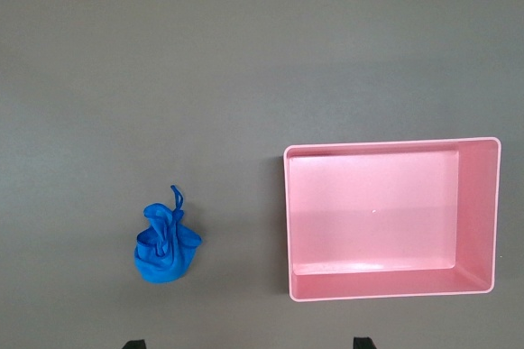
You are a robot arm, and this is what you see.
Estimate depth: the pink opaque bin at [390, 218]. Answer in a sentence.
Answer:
In camera coordinates, the pink opaque bin at [390, 218] has a depth of 0.62 m.
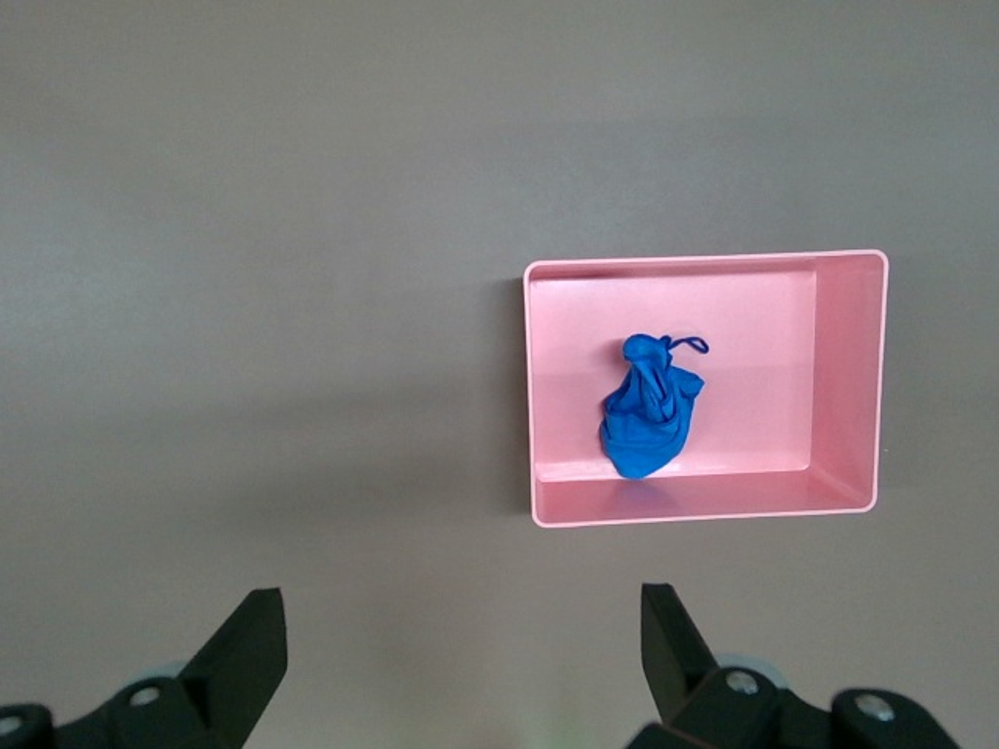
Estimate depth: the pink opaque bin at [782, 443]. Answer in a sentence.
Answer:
In camera coordinates, the pink opaque bin at [782, 443] has a depth of 0.64 m.
